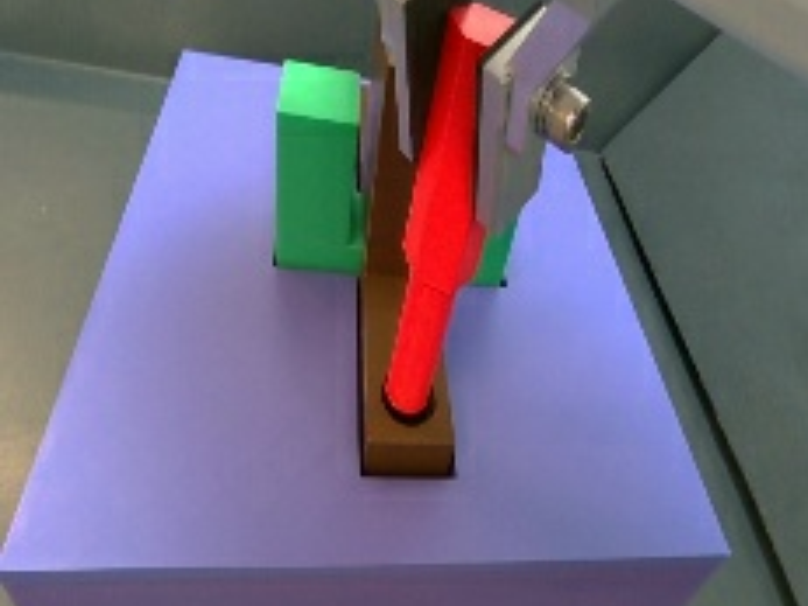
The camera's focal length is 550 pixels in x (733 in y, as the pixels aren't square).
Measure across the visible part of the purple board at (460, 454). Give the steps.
Real size: about 23.6 cm
Opposite edges: (81, 337), (722, 536)
Apparent size = sqrt((722 - 81)^2 + (536 - 337)^2) = 671 px
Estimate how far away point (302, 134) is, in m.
0.200
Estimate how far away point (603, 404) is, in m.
0.223
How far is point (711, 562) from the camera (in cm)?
19.5
